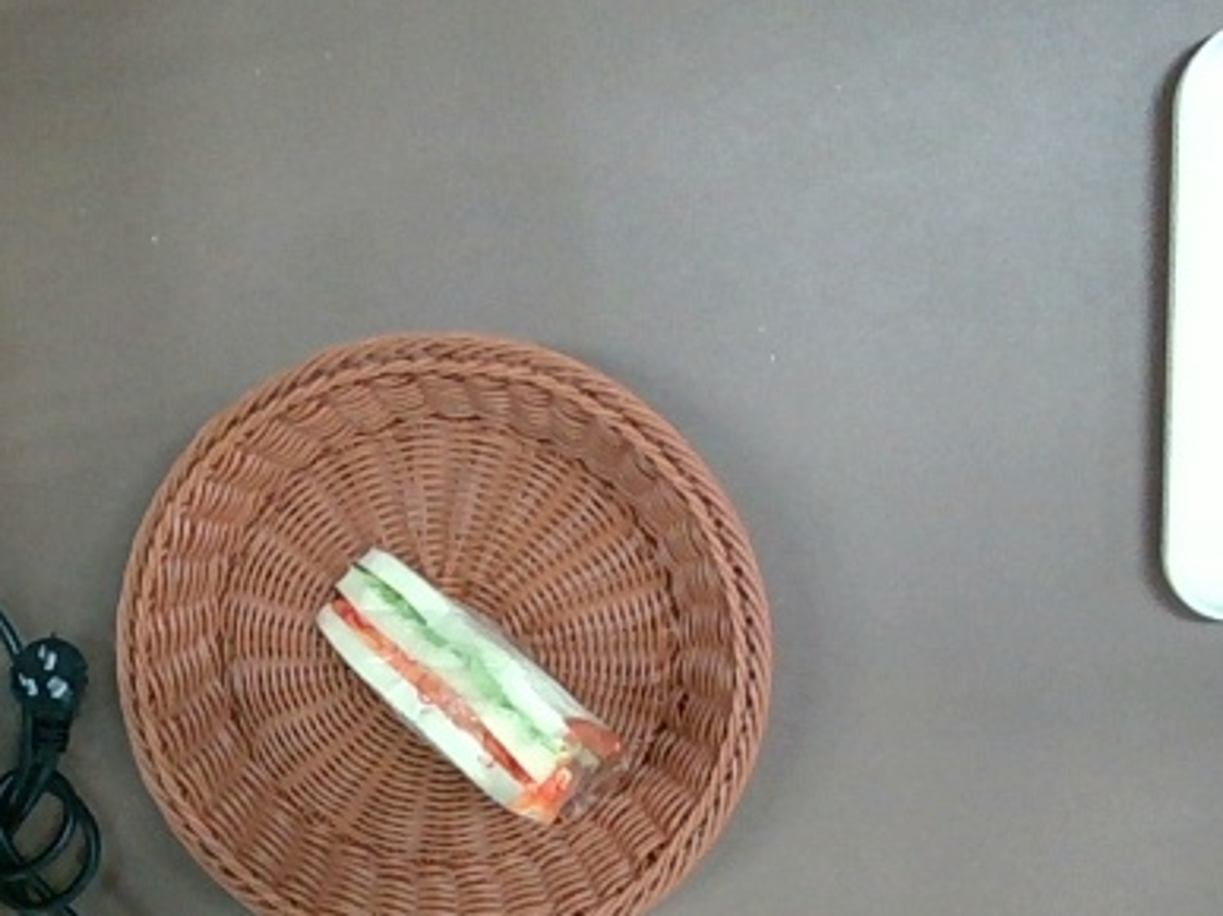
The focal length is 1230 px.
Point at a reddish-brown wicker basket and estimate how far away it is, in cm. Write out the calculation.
Location: (491, 459)
Endpoints: (118, 653), (769, 653)
Size in pixels = 769 - 118 = 651 px
True size ≈ 29.0 cm
Depth = focal length × true size / size in pixels = 1230 × 29.0 / 651 = 54.8 cm
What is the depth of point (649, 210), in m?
0.558
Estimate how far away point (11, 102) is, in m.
0.561
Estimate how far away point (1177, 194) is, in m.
0.543
